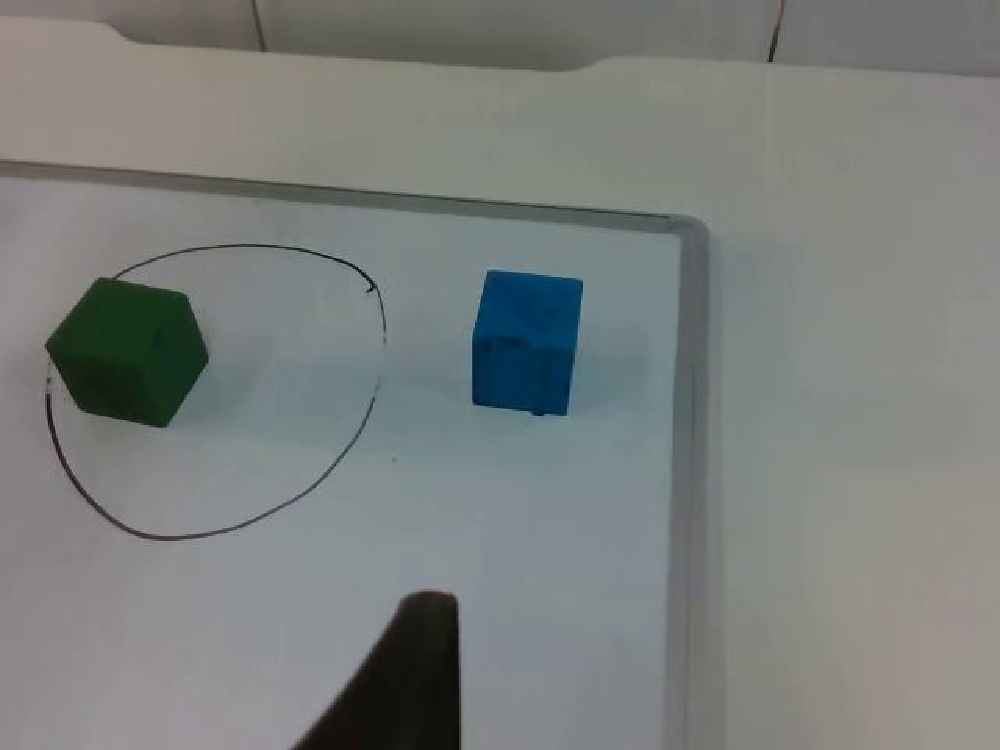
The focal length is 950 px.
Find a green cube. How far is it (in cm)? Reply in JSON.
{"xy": [130, 355], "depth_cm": 45.0}
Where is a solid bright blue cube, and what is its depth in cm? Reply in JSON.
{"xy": [528, 313], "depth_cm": 46.5}
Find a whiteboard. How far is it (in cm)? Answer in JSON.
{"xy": [221, 641], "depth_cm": 40.8}
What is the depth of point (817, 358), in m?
0.519
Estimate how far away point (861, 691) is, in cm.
39.5
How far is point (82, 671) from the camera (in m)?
0.401
